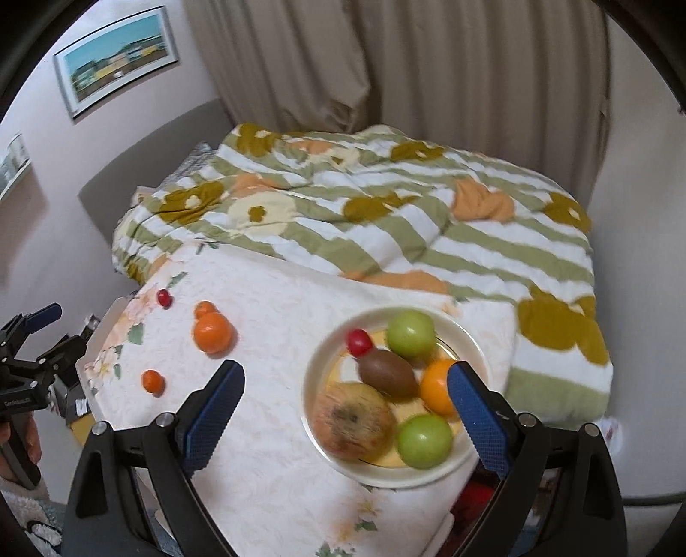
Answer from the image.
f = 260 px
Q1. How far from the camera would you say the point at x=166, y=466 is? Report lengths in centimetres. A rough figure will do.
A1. 5 cm.

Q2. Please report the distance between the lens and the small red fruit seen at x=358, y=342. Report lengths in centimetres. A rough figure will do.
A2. 28 cm.

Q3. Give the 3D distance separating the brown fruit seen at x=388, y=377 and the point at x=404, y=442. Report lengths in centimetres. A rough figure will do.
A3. 6 cm.

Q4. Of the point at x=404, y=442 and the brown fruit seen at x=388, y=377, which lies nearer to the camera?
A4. The point at x=404, y=442.

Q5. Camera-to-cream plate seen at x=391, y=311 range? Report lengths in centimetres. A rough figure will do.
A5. 30 cm.

